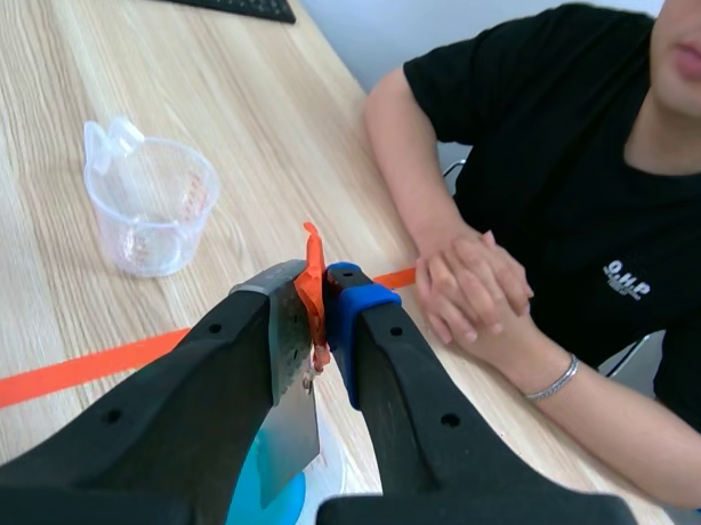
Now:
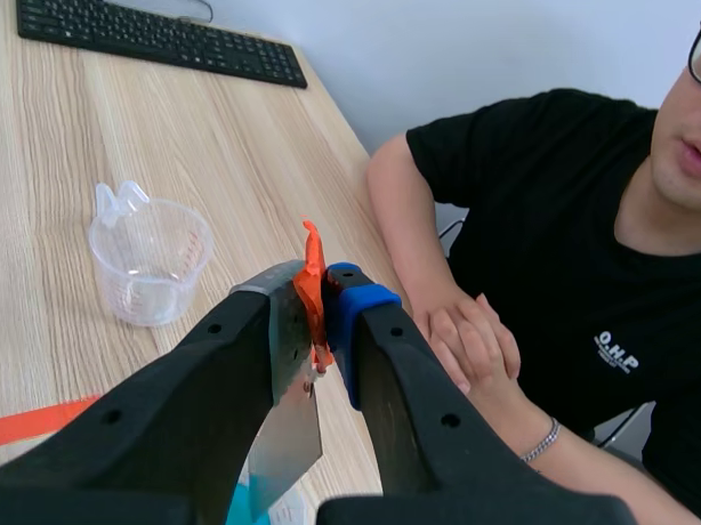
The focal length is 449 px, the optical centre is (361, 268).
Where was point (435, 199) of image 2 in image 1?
[437, 136]
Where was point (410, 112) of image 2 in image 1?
[403, 44]
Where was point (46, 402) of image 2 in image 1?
[55, 358]
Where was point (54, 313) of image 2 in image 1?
[52, 266]
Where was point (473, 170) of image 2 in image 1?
[479, 103]
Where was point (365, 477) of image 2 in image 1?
hidden
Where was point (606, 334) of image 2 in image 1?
[616, 264]
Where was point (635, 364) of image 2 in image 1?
[646, 290]
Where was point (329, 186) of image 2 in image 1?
[327, 126]
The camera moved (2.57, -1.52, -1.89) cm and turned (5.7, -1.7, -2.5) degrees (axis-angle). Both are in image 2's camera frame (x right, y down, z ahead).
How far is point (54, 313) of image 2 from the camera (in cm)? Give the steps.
In image 1: (52, 266)
Lens distortion: small
Without the rotation = (52, 266) rotated by (-5.7, 1.7, 2.5) degrees = (70, 297)
Disparity in x = 70 - 54 = 16 px
Pixels from centre = 70 - 361 = -291 px
Depth = (focal length * move right - pixels from centre * move ahead) / disparity = (449 * 2.57 - (-291) * (-1.89)) / 16 = (1153.93 - 549.99) / 16 = 603.94 / 16 = 37.7 cm
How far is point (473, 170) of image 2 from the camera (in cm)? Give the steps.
In image 1: (479, 103)
Lens distortion: small
Without the rotation = (479, 103) rotated by (-5.7, 1.7, 2.5) degrees = (496, 156)
Disparity in x = 496 - 473 = 23 px
Pixels from centre = 496 - 361 = 135 px
Depth = (focal length * move right - pixels from centre * move ahead) / disparity = (449 * 2.57 - 135 * (-1.89)) / 23 = (1153.93 - (-255.15)) / 23 = 1409.08 / 23 = 61.3 cm
